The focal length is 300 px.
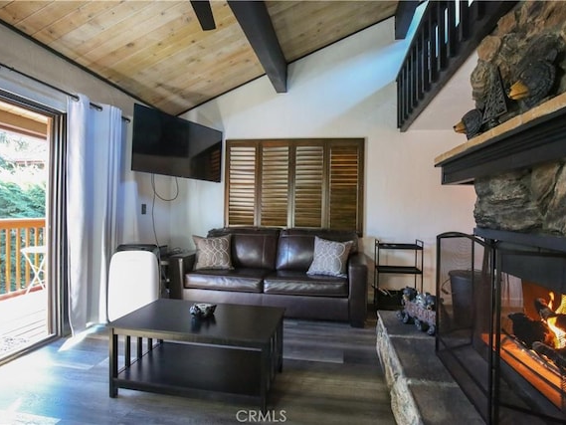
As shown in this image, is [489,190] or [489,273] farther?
[489,190]

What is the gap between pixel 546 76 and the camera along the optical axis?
1.03 m

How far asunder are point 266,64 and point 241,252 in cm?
199

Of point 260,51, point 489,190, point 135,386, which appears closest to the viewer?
point 489,190

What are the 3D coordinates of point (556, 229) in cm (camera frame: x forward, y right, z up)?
(103, 96, -6)

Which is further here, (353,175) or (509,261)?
(353,175)

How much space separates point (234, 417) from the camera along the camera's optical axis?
63.0 inches

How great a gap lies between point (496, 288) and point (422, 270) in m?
2.40

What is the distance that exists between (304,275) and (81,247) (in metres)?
2.00

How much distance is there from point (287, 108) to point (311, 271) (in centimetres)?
202

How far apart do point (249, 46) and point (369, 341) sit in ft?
9.95

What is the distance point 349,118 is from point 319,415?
121 inches

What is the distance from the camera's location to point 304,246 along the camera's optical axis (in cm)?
337

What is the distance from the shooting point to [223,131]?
3923 mm

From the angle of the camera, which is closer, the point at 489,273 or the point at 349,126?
the point at 489,273

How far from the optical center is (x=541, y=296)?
1.12 metres

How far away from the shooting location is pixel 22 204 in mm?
2942

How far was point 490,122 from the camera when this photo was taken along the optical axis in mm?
1418

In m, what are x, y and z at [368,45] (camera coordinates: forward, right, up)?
(3.58, 1.03, 2.00)

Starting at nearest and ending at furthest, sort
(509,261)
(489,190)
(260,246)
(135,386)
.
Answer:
(509,261) → (489,190) → (135,386) → (260,246)

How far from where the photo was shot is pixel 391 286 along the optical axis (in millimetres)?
3550

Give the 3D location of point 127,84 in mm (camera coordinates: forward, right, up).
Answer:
(3156, -1590, 1318)

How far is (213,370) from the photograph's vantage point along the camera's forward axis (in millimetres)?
1795
